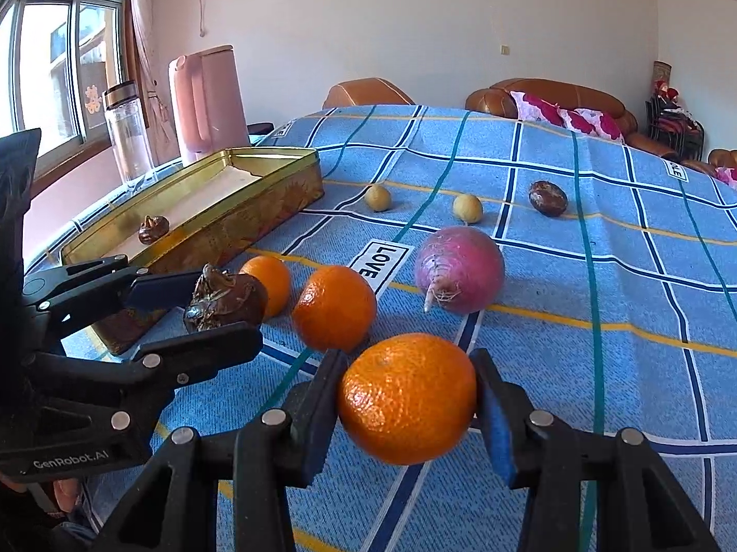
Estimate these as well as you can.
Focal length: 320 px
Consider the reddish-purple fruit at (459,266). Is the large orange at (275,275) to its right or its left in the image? left
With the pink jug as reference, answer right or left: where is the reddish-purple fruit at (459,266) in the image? right
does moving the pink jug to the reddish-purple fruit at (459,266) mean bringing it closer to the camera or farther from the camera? closer
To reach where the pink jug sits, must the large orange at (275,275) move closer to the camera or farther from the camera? farther
